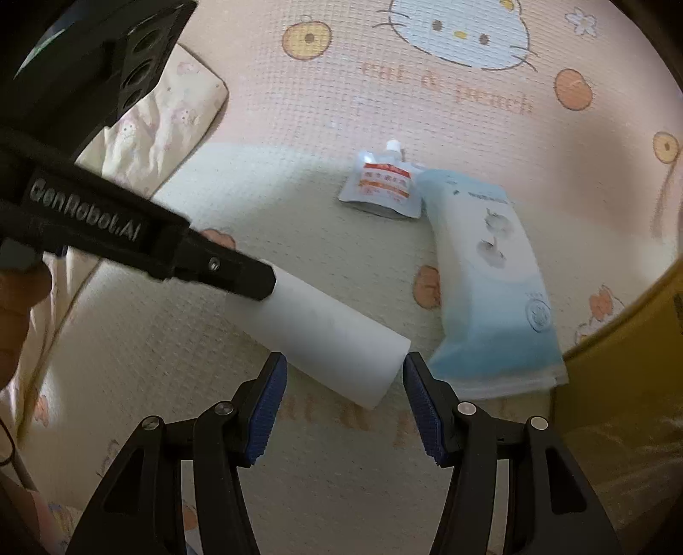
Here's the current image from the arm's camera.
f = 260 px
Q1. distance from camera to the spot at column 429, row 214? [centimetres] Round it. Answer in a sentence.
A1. The camera is separated from the spot at column 429, row 214 by 20 centimeters.

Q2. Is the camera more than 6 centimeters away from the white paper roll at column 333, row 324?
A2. Yep

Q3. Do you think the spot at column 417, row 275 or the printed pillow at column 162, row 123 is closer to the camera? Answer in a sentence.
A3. Between the spot at column 417, row 275 and the printed pillow at column 162, row 123, the lens is nearest to the spot at column 417, row 275.

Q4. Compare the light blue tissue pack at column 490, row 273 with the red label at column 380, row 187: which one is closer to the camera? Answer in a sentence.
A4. Comparing the light blue tissue pack at column 490, row 273 and the red label at column 380, row 187, the smaller distance from the camera belongs to the light blue tissue pack.

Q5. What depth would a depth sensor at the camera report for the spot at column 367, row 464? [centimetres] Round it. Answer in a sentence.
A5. The image puts the spot at column 367, row 464 at a depth of 13 centimeters.

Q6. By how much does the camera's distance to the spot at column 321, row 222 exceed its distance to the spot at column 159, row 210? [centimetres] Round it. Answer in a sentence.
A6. Depth-wise, the spot at column 321, row 222 exceeds the spot at column 159, row 210 by 14 centimeters.

